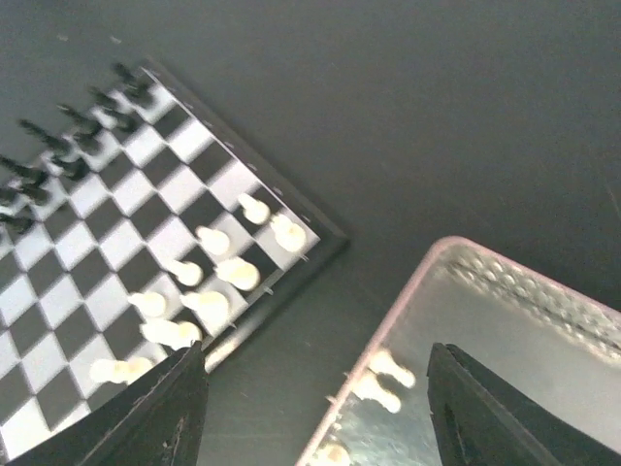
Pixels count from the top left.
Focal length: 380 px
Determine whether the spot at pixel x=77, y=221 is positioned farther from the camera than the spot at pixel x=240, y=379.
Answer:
yes
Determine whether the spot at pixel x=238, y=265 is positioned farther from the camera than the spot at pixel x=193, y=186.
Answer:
no
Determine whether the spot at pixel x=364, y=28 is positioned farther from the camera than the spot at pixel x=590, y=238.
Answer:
yes
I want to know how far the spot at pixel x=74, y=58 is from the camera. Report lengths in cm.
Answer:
around 42.7 cm
